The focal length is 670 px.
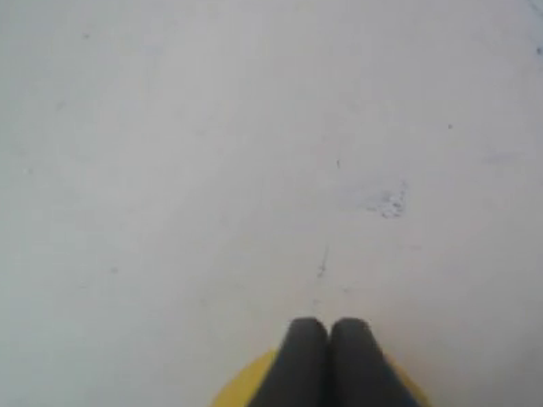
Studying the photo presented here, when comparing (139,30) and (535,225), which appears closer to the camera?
(535,225)

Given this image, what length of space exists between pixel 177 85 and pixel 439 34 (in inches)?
3.18

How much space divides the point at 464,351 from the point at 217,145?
3.70 inches

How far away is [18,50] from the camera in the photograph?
0.228 metres

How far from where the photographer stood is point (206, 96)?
0.693ft

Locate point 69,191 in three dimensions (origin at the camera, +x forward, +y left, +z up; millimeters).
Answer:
(218, 63, 4)

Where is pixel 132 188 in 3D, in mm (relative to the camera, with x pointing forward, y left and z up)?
(213, 43, 5)

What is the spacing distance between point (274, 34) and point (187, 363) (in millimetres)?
103

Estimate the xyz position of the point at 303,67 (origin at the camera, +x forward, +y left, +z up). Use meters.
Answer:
(0.205, -0.010, 0.041)

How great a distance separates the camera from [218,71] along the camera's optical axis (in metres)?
0.212

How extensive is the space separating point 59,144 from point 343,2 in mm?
99

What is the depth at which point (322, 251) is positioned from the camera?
194 millimetres

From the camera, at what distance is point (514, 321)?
0.178 meters

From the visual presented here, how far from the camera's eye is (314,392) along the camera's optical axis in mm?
99

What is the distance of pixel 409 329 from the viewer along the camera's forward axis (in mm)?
184

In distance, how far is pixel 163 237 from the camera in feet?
0.683

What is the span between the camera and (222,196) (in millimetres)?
205

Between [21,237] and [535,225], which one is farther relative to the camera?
[21,237]

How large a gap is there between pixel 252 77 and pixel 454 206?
0.073 m

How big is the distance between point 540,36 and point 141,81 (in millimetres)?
120
